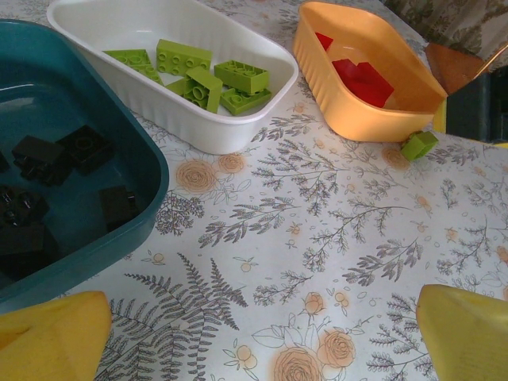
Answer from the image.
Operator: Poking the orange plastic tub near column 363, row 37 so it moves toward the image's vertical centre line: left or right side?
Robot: Right
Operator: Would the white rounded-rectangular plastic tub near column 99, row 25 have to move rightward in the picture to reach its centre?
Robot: Yes
